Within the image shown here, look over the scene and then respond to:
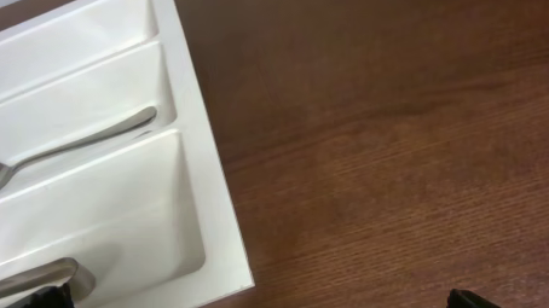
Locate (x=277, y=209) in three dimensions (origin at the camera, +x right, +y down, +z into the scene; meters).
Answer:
(0.001, 0.034, 0.240)

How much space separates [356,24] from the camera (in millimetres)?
336

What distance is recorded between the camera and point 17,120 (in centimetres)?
30.3

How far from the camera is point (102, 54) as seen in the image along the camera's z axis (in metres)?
0.386

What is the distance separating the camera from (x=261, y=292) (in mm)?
210

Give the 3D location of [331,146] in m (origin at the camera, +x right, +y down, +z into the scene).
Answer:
(0.037, -0.005, 0.262)

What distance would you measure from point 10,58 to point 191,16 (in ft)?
0.589

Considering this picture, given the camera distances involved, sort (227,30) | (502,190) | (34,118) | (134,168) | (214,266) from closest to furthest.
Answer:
(214,266) < (502,190) < (134,168) < (34,118) < (227,30)

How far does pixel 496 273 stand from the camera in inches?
7.61

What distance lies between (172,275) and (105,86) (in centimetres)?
16.7

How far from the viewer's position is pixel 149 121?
313 millimetres

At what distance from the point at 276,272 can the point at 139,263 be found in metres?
0.086

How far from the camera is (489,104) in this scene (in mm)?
257

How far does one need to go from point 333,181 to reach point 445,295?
8.7 centimetres

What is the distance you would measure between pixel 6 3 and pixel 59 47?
0.266 m

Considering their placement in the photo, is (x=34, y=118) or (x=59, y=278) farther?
(x=34, y=118)

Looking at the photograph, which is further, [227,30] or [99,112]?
[227,30]

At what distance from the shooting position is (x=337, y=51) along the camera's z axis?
12.60 inches

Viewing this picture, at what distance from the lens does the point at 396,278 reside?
20.1 cm

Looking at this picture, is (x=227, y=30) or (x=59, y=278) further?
(x=227, y=30)

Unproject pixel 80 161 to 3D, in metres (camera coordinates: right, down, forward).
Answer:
(-0.118, 0.004, 0.232)

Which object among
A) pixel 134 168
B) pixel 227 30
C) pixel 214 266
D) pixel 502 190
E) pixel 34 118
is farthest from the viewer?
pixel 227 30
